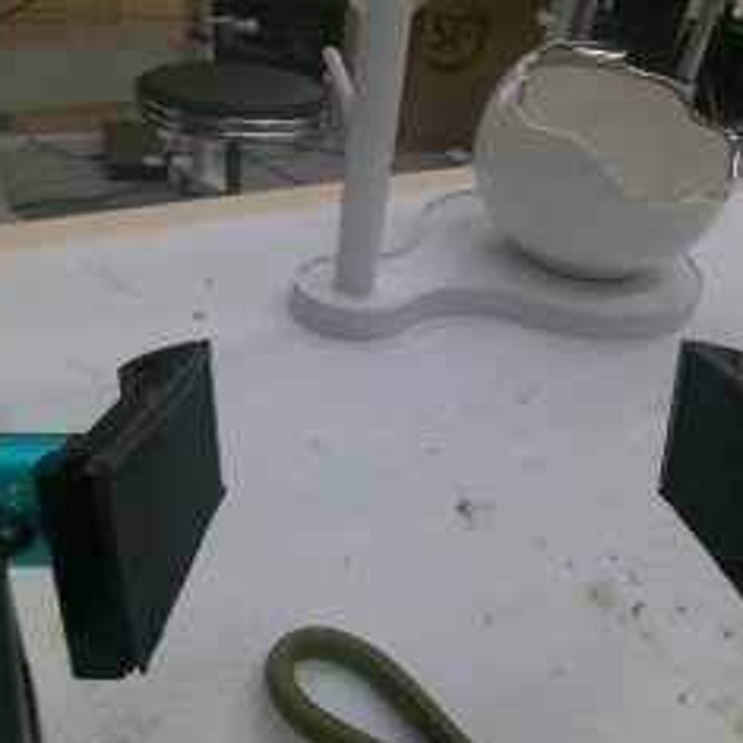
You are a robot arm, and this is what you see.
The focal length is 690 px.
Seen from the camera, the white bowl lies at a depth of 311 mm.
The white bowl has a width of 125 mm.
